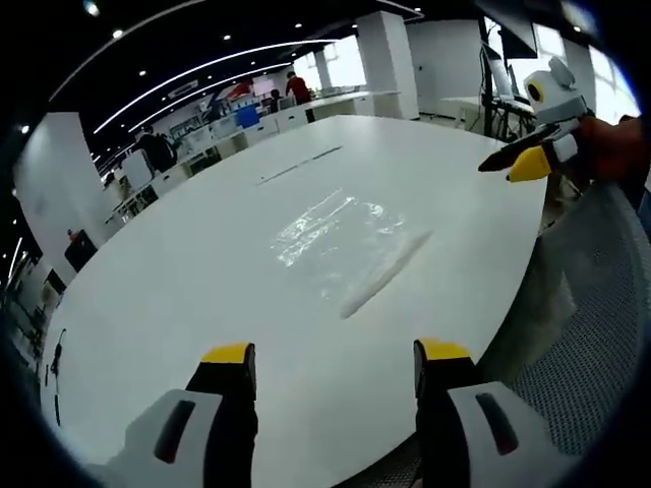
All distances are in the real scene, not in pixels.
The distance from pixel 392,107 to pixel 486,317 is 428.8 centimetres.
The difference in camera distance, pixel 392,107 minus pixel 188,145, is 152.5 centimetres.
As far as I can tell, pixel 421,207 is 32.4 centimetres from the camera.
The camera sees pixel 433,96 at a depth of 335.9 centimetres.
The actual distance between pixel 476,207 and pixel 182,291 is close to 51.5 centimetres.
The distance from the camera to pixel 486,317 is 16.9 centimetres.
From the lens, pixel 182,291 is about 29.2 centimetres away.
